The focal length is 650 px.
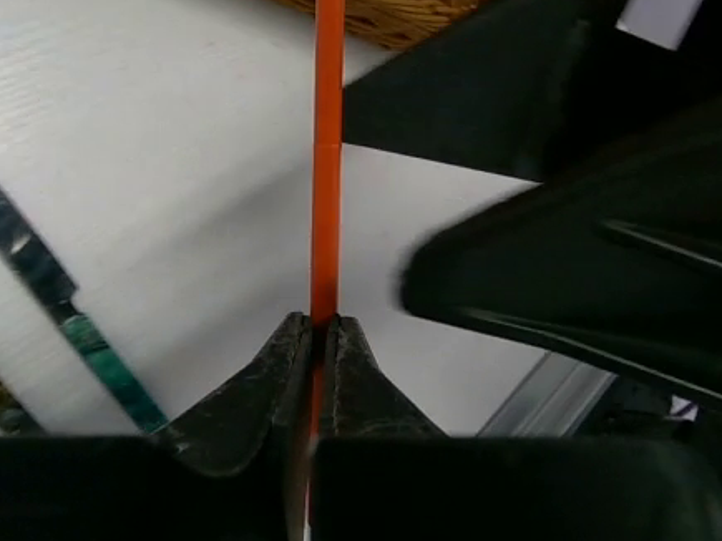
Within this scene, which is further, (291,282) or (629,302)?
(291,282)

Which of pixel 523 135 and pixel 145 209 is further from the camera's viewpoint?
pixel 145 209

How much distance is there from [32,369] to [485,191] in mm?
308

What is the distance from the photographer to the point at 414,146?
0.19 meters

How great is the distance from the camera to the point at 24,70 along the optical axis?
0.27 m

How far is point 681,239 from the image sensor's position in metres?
0.11

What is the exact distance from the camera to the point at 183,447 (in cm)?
7.4

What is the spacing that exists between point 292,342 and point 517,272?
1.68 inches

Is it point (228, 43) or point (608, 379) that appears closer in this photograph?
point (228, 43)

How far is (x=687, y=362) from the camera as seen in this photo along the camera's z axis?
11.8 cm

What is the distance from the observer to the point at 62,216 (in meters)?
0.28

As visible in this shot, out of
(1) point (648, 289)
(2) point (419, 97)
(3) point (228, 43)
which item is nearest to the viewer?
(1) point (648, 289)

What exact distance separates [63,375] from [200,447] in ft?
0.78

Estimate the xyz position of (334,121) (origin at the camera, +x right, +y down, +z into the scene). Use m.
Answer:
(-0.005, -0.029, 0.125)

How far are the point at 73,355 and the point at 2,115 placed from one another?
0.11m

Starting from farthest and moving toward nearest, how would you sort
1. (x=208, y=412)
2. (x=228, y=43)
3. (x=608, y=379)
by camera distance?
(x=608, y=379), (x=228, y=43), (x=208, y=412)

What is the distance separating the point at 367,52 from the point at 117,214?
0.18 metres

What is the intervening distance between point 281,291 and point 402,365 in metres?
0.10

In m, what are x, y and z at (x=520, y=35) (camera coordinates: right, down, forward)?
(0.043, -0.064, 0.177)

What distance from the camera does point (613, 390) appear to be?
54.2cm

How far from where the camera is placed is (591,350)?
114 mm

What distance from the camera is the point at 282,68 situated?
35.5 centimetres

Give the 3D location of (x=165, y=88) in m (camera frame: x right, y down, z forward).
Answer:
(-0.095, -0.088, 0.312)
